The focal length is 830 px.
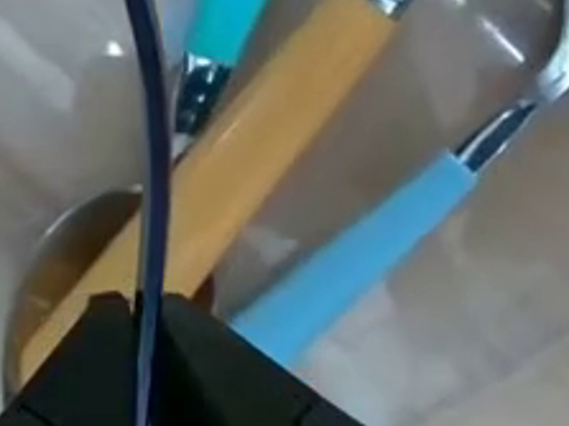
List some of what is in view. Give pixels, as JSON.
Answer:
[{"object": "thin dark utensil handle", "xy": [151, 85]}]

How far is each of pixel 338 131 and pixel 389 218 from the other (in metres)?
0.02

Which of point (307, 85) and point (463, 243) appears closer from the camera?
point (307, 85)

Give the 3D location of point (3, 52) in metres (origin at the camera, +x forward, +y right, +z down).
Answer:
(0.162, -0.057, -0.033)

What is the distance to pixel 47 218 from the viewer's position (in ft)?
0.56

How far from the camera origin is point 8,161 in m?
0.17

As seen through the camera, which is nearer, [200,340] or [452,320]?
[200,340]

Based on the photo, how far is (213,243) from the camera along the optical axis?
150 mm

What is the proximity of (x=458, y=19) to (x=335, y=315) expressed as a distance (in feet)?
0.19

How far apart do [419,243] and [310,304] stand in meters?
0.03

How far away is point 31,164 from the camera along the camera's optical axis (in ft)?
0.55

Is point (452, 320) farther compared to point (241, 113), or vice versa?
point (452, 320)

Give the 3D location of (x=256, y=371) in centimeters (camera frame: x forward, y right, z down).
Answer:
(8.6, -0.3, 1.6)

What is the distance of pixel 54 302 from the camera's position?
0.17m

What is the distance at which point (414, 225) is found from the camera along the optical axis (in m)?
0.16

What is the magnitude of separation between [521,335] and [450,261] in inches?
0.76

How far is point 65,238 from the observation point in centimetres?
17.1

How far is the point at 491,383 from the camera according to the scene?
0.17m
